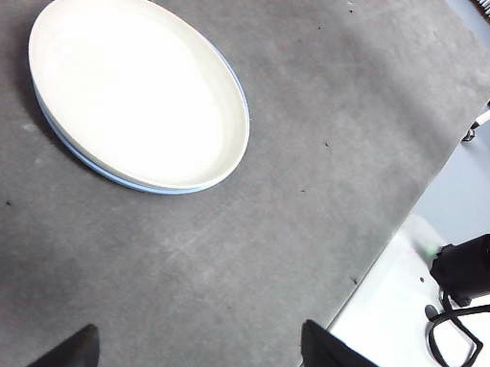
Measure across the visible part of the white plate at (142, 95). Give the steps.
Real span ~ 20.4 cm
Opposite edges: (35, 21), (239, 160)
Span in the image = sqrt((239 - 35)**2 + (160 - 21)**2) = 247 px
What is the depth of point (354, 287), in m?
0.441
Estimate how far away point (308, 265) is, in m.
0.426
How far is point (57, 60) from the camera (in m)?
0.368
